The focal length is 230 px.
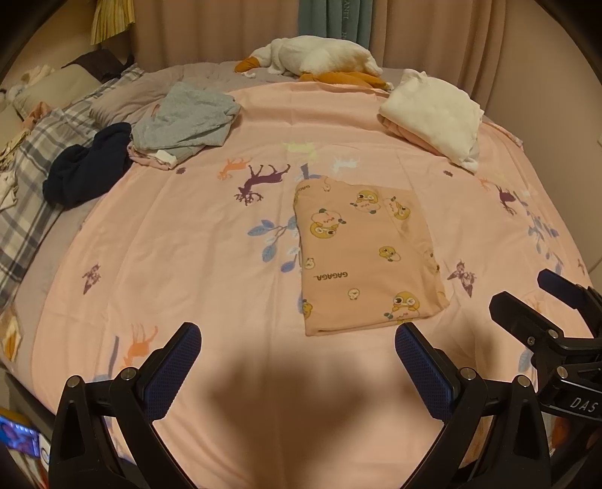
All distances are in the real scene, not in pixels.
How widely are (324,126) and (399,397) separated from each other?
592 millimetres

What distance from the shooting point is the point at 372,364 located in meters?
0.220

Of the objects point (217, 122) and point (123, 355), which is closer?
point (123, 355)

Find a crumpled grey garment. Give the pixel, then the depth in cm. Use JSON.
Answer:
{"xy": [187, 116], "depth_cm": 46.8}

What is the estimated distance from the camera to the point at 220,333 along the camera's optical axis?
0.239 m

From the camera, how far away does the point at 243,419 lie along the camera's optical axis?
0.607 feet

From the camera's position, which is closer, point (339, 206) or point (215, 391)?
point (215, 391)

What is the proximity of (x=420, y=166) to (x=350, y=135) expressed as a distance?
0.607ft

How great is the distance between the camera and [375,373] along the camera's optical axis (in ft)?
0.700

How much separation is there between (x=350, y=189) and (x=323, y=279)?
168 millimetres

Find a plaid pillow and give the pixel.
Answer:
(26, 203)

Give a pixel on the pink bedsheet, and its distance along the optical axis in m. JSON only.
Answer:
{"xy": [180, 240], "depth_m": 0.316}

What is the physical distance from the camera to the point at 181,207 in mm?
359

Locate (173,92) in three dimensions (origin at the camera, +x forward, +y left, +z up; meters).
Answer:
(0.444, 0.347, 0.451)

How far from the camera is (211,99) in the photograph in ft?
1.557

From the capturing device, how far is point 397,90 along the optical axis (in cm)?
45.0

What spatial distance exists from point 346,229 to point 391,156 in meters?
0.287

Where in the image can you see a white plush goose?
[320, 56]

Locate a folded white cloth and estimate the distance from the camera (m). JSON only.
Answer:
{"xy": [432, 112], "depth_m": 0.423}

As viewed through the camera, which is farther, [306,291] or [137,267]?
[137,267]

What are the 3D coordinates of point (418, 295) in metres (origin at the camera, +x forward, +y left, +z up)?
(0.248, -0.141, -0.046)

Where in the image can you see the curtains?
(225,34)

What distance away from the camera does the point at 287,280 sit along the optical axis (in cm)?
28.0
